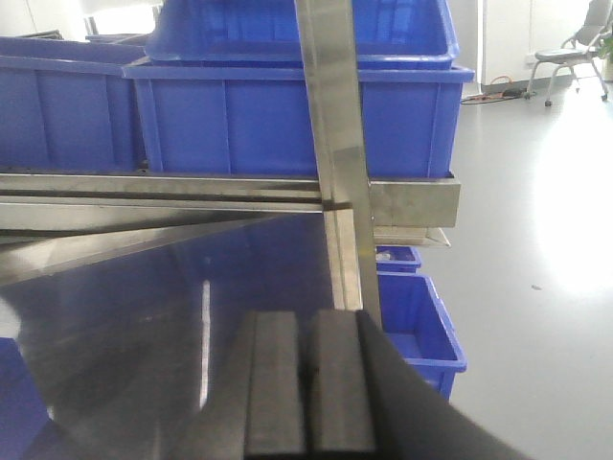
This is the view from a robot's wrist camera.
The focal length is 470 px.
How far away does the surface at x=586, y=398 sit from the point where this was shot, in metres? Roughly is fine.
1.16 metres.

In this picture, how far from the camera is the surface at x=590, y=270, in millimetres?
1672 millimetres.

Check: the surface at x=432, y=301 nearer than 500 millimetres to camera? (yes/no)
No.

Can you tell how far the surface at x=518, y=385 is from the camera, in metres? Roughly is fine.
1.24 metres.

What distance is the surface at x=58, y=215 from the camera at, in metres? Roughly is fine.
0.65 metres.

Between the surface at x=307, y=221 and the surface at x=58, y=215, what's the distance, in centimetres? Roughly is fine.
34 centimetres.

